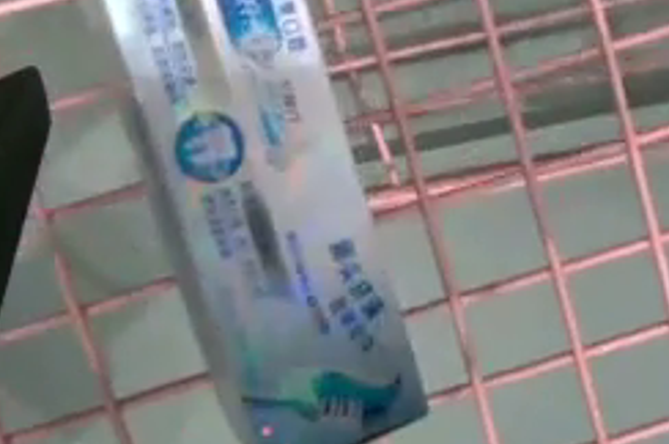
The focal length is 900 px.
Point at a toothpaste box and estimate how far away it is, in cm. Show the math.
Location: (226, 75)
Opposite edges: (124, 61), (305, 6)
Size in the image = √((305 - 124)² + (61 - 6)²) = 189 px
Real size ≈ 3.2 cm
Depth = focal length · real size / size in the image = 900 · 3.2 / 189 = 15.2 cm
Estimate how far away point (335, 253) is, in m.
0.157
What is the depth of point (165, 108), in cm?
14.9
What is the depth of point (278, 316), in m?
0.156
